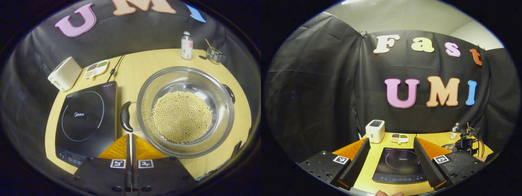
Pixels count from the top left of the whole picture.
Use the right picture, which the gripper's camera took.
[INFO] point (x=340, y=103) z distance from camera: 68 centimeters.
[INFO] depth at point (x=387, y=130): 85 centimeters.
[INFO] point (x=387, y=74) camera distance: 78 centimeters.
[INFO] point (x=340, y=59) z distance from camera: 61 centimeters.
